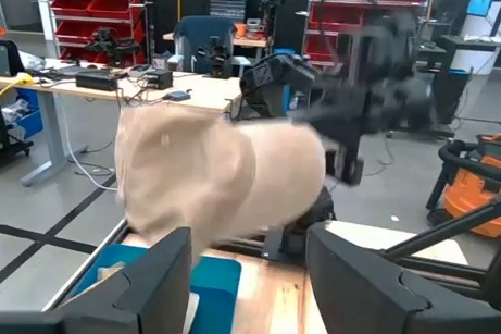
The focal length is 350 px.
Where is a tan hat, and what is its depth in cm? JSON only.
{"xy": [222, 178], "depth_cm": 29.7}
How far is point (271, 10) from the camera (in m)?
4.550
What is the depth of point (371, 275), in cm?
7.2
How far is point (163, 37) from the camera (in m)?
5.054
